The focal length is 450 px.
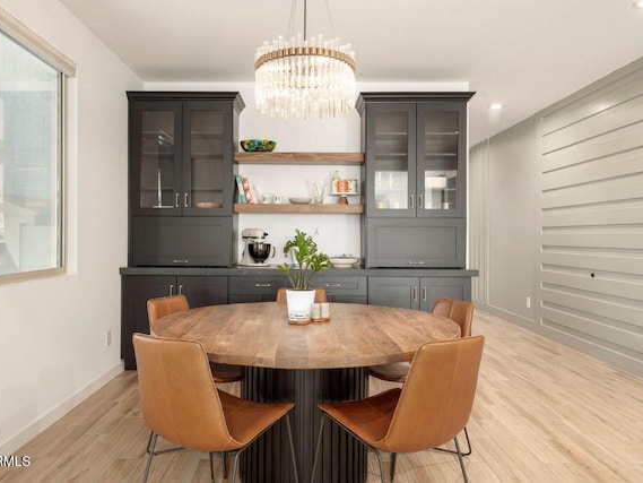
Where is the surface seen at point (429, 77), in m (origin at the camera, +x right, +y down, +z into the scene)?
(1.01, -1.53, 4.19)

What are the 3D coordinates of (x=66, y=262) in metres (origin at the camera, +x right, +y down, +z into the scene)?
(-1.73, 0.15, 2.97)

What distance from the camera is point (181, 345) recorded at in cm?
139

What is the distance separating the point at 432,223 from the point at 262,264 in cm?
157

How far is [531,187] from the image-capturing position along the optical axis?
5.53 meters

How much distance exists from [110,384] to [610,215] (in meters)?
4.54

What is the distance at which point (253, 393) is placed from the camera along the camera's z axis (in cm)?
196

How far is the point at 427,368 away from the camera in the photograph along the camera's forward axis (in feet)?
4.70

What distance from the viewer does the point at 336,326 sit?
82.5 inches

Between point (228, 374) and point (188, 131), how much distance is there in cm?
241

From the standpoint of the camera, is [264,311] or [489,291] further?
[489,291]

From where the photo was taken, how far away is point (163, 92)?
3.85m

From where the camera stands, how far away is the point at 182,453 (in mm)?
2352

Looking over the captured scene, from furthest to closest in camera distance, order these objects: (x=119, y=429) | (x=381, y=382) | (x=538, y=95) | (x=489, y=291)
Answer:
(x=489, y=291)
(x=538, y=95)
(x=381, y=382)
(x=119, y=429)

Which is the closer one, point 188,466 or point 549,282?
point 188,466

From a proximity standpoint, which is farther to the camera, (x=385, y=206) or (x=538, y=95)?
(x=538, y=95)

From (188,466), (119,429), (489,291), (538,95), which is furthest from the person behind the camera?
(489,291)

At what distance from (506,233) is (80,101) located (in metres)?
5.30

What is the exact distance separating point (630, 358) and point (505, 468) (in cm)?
242

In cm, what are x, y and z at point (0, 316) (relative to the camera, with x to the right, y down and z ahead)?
(-165, 38, 225)

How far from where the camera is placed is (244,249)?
167 inches

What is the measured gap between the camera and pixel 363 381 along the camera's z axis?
6.72ft

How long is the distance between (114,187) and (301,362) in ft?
9.23
